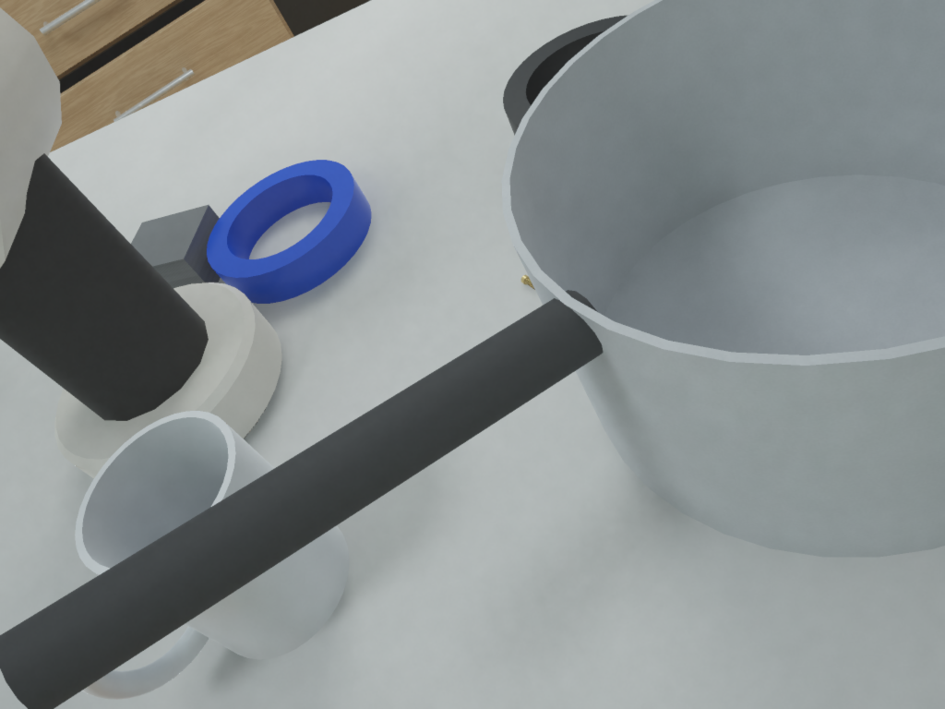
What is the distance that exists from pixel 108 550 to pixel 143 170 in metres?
0.461

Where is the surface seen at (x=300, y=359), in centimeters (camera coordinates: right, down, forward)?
(-9.6, 0.3, 43.1)

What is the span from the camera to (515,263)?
0.415 m

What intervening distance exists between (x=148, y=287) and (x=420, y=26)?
371 millimetres

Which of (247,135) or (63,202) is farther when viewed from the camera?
(247,135)

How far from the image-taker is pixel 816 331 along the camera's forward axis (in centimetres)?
31.6

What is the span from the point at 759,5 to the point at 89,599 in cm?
31.4

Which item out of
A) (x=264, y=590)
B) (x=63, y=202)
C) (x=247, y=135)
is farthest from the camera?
(x=247, y=135)

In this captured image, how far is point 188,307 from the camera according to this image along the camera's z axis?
1.351 ft

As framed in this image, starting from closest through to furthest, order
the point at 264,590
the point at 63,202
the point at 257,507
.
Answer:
the point at 257,507 < the point at 264,590 < the point at 63,202

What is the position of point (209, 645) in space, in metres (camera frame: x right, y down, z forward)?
(-0.115, 0.127, 0.335)

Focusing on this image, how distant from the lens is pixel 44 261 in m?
0.329

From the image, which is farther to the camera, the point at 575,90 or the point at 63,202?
the point at 63,202

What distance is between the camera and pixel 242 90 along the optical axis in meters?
0.689

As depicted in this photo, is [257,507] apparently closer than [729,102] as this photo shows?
Yes

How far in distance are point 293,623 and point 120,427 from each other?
0.509 feet

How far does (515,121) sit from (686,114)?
10.2cm

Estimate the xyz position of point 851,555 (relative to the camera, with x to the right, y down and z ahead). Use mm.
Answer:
(128, 68, 261)

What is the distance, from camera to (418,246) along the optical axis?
0.455 m

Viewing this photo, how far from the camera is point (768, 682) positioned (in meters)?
0.248

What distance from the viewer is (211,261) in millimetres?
482

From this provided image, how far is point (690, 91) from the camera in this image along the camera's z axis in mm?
335

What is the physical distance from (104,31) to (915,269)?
1300 millimetres
